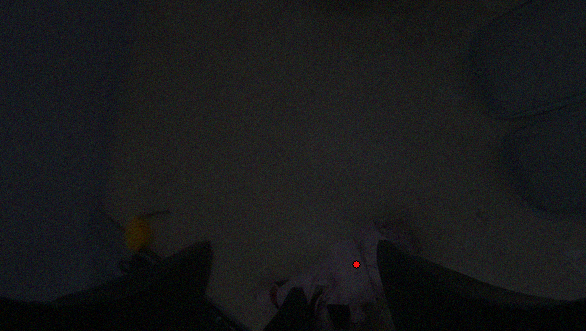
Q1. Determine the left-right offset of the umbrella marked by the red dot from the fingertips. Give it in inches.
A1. 2.2 inches to the right

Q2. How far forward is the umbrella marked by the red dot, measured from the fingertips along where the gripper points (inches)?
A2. 2.4 inches

